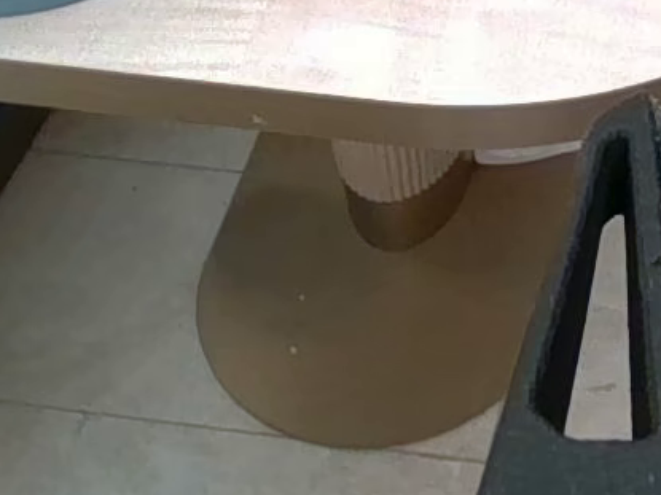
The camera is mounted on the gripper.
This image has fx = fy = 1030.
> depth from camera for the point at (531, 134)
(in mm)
303 millimeters
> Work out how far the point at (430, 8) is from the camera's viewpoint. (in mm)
327 millimeters
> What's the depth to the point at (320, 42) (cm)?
32.4 centimeters
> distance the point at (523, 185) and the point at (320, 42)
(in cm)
91.3 centimeters
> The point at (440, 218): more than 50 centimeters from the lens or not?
yes
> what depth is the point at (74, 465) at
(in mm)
1057 millimeters
